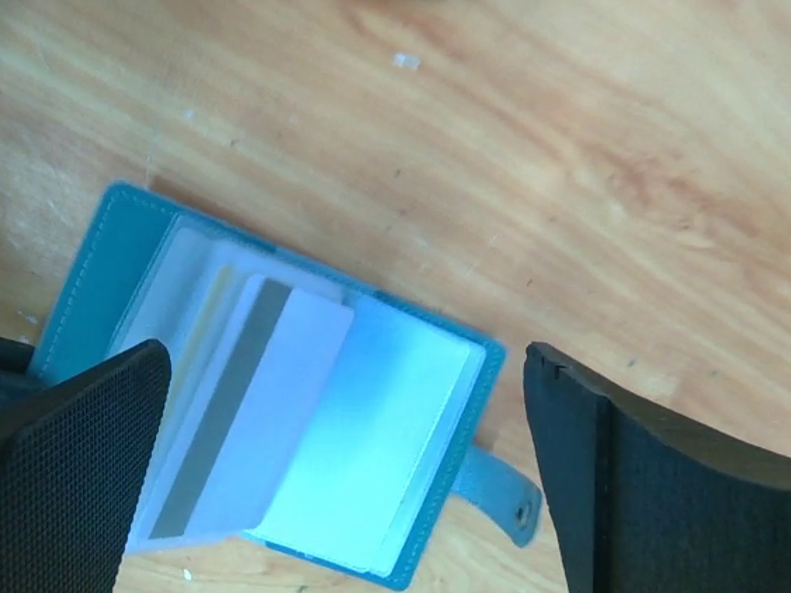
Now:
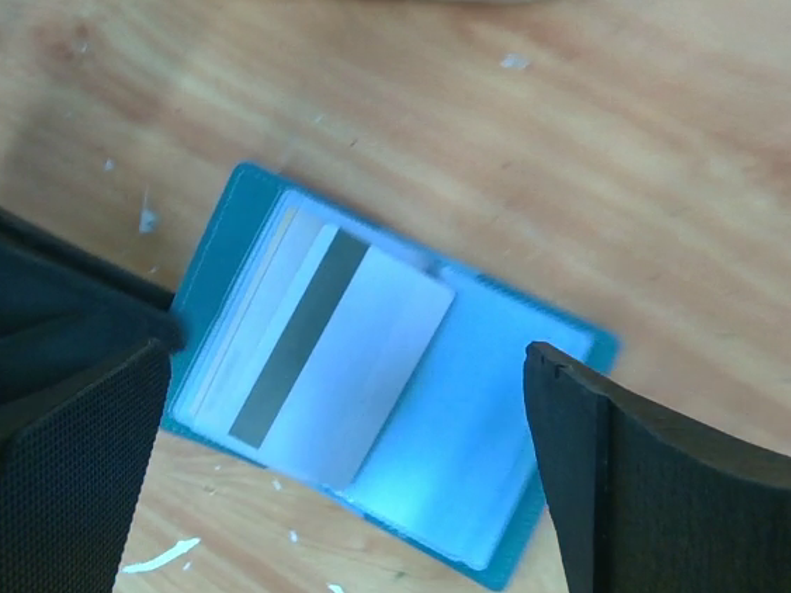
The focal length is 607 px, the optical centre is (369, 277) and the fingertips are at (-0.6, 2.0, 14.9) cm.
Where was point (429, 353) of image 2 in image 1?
[332, 377]
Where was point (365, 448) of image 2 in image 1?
[275, 484]
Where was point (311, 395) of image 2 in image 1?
[238, 446]
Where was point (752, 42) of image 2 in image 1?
[615, 58]
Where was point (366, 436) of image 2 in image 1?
[271, 469]
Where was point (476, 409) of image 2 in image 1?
[378, 426]
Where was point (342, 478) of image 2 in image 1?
[254, 519]
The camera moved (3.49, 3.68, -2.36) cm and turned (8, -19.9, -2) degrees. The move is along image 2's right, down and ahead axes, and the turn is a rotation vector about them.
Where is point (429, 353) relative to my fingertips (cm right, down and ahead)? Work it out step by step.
Same point in image 1: (332, 377)
Lens distortion: small
Corrected for the turn = (332, 377) rotated by (-8, 19.9, 2) degrees = (545, 476)
Disparity in y = 476 - 353 = 123 px
Pixels from centre = 476 - 277 = 199 px
Depth = (focal length · move down - pixels from centre · move ahead) / disparity = (607 · 3.68 - 199 · (-2.36)) / 123 = (2233.76 - (-469.64)) / 123 = 2703.4 / 123 = 22.0 cm
Right of the camera = (x - centre x) · depth / focal length = (429 - 369) · 22.0 / 607 = 2.2 cm
Down from the camera = (y - centre y) · depth / focal length = (353 - 277) · 22.0 / 607 = 2.8 cm
Offset = (right, down, depth) - fingertips = (2.2, 2.8, 22.0) - (-0.6, 2.0, 14.9) = (2.8, 0.8, 7.1) cm
Between the fingers? no
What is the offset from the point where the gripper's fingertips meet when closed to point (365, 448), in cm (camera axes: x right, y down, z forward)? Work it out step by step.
Same point in image 1: (275, 484)
Lens distortion: small
Corrected for the turn = (275, 484) rotated by (-8, 19.9, 2) degrees = (480, 586)
Disparity in y = 586 - 448 = 138 px
Pixels from centre = 586 - 277 = 309 px
Depth = (focal length · move down - pixels from centre · move ahead) / disparity = (607 · 3.68 - 309 · (-2.36)) / 138 = (2233.76 - (-729.24)) / 138 = 2963 / 138 = 21.5 cm
Right of the camera = (x - centre x) · depth / focal length = (365 - 369) · 21.5 / 607 = -0.1 cm
Down from the camera = (y - centre y) · depth / focal length = (448 - 277) · 21.5 / 607 = 6.1 cm
Offset = (right, down, depth) - fingertips = (-0.1, 6.1, 21.5) - (-0.6, 2.0, 14.9) = (0.5, 4.1, 6.6) cm
Between the fingers? no
